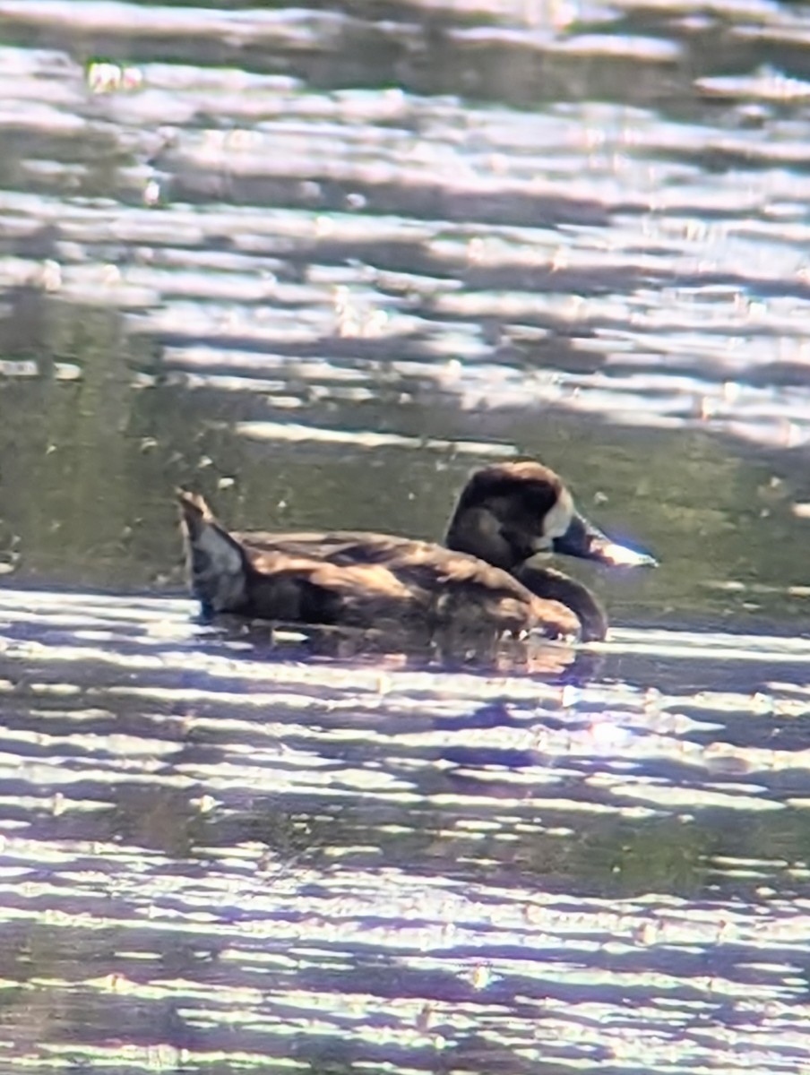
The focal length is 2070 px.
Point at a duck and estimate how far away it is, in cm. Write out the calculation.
Location: (416, 570)
Edges: (189, 576), (654, 560)
Size in pixels = √((654 − 189)² + (576 − 560)²) = 465 px
True size ≈ 35.0 cm
Distance = focal length × true size / size in pixels = 2070 × 35.0 / 465 = 155.8 cm
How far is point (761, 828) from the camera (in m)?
1.53
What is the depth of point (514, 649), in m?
1.60
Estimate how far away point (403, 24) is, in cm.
145.0
